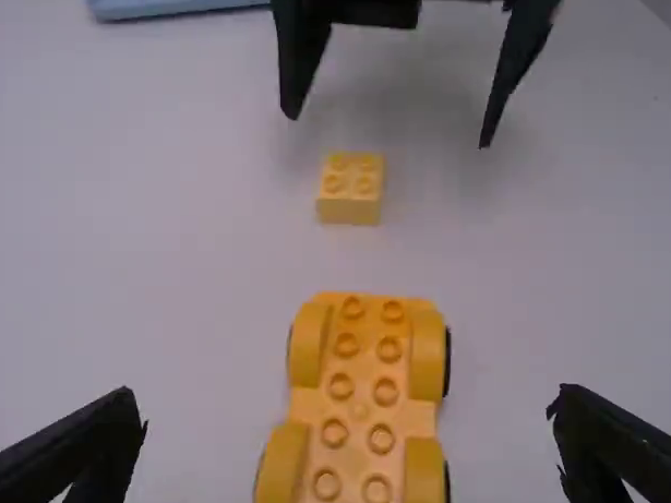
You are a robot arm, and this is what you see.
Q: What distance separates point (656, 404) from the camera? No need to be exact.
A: It's 6in away.
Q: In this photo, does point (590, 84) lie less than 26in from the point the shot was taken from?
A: Yep
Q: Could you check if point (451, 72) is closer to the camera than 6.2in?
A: Nope
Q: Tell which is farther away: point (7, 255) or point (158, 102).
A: Farther: point (158, 102)
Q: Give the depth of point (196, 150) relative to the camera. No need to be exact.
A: 11in from the camera.
